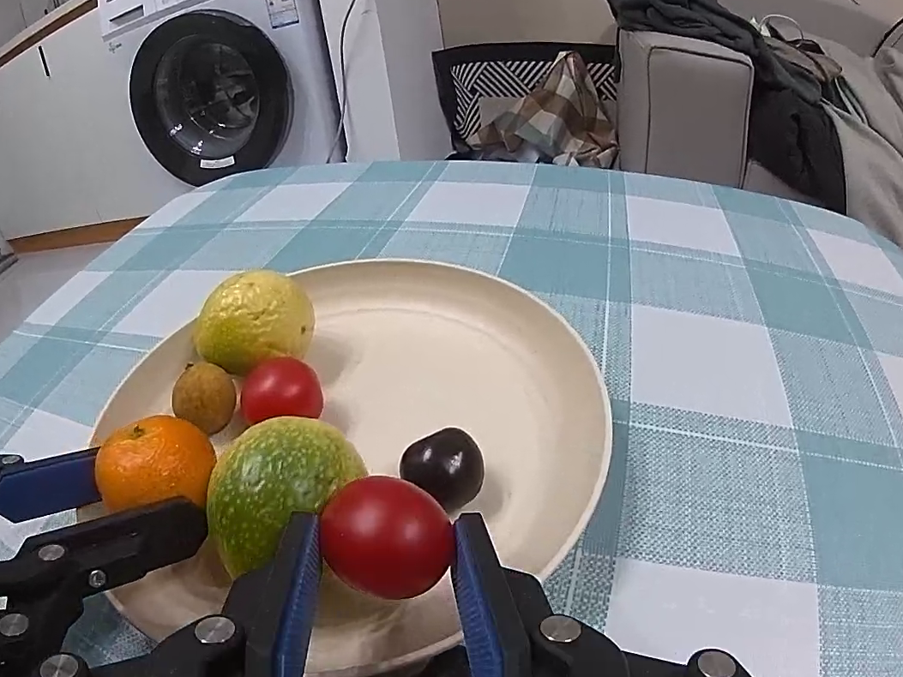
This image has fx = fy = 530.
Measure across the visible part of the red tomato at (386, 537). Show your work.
Physical size ≈ 2.7 cm
Opposite edges: (360, 590), (413, 485)
Size in the image = √((413 - 360)² + (590 - 485)²) = 118 px
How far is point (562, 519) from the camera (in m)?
0.14
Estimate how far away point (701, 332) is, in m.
0.22
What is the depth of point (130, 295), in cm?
34.1
